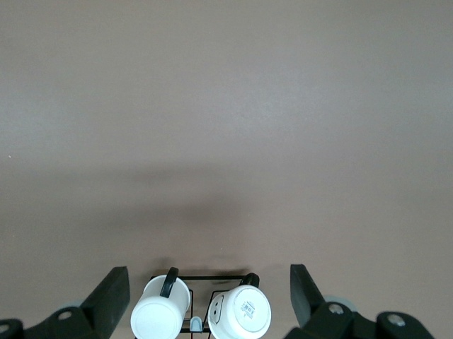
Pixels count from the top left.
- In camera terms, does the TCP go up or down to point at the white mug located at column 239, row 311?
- Down from the camera's view.
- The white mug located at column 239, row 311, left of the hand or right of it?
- Should be right.
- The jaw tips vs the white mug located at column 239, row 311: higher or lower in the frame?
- The jaw tips are higher in the frame.
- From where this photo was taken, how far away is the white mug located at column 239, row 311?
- 0.454 metres from the camera.
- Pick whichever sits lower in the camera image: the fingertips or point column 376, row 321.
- In the camera image, point column 376, row 321 appears lower than the fingertips.
